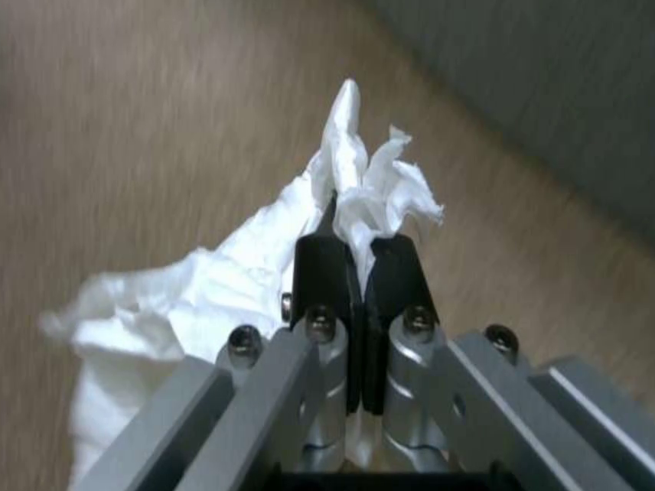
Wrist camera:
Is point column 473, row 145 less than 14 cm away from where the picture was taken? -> no
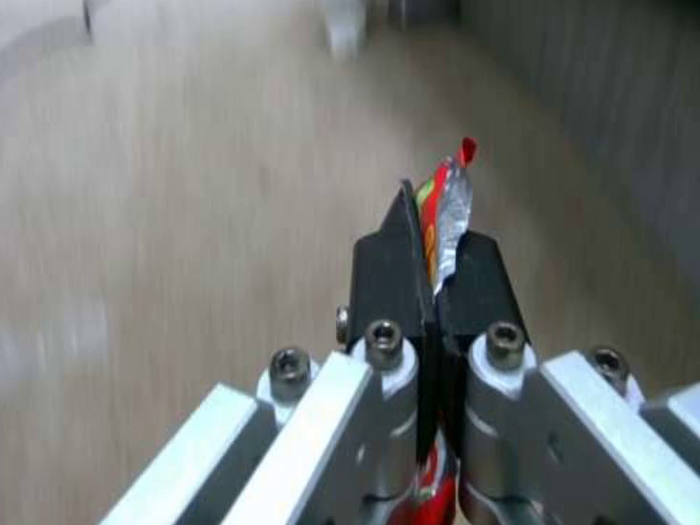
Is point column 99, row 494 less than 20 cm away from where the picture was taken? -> no
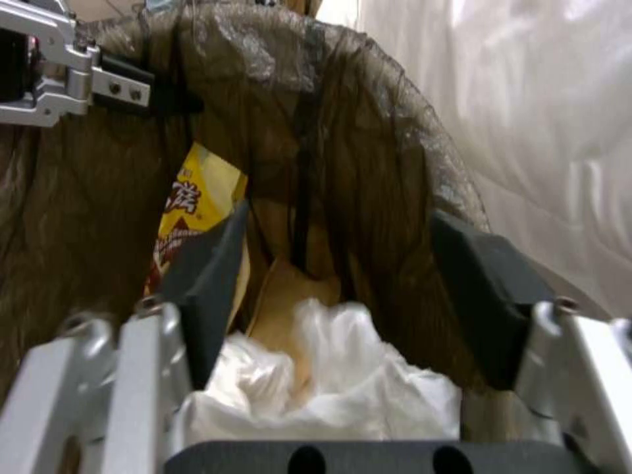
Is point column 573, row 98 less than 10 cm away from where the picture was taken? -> no
